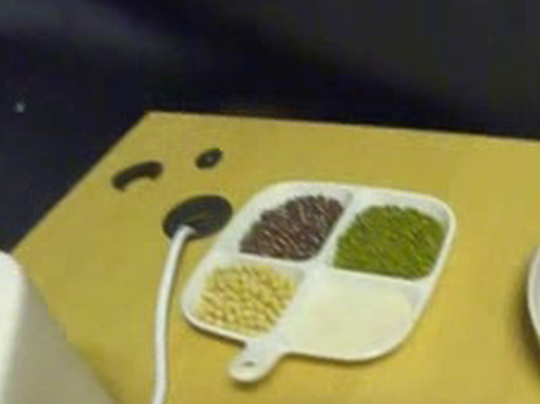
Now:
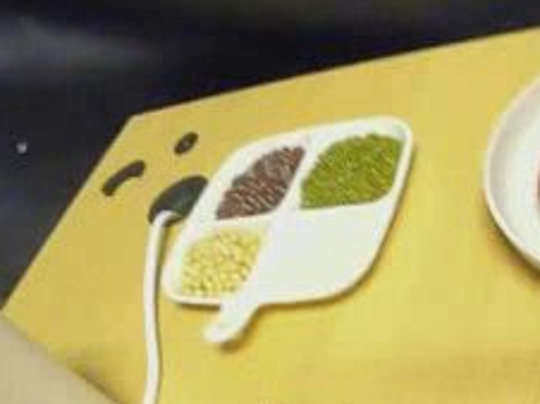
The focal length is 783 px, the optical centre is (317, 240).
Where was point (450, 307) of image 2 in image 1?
[469, 397]
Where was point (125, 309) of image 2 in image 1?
[133, 316]
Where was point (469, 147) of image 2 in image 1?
[508, 249]
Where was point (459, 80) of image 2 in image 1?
[496, 175]
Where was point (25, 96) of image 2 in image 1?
[42, 59]
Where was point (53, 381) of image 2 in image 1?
[84, 385]
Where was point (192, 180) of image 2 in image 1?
[213, 200]
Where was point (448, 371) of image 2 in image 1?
out of view
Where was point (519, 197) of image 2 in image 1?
out of view
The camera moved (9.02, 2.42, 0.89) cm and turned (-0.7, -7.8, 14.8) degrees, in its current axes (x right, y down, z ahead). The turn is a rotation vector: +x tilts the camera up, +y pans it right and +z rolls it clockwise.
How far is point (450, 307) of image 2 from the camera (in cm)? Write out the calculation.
Same point in image 1: (469, 397)
Lens distortion: too large to triangulate
Estimated depth ~ 39.5 cm
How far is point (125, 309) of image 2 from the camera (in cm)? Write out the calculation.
Same point in image 1: (133, 316)
Lens distortion: too large to triangulate
Estimated depth ~ 52.9 cm
